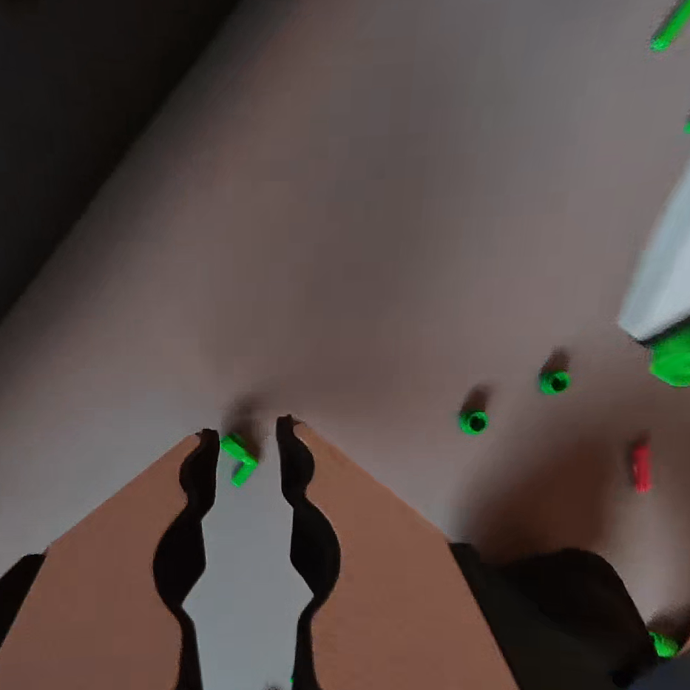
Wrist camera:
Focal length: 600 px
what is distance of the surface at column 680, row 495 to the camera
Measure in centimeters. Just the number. 21.4
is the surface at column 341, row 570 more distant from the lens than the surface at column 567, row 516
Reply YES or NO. NO
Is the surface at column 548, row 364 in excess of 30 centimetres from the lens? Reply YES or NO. NO
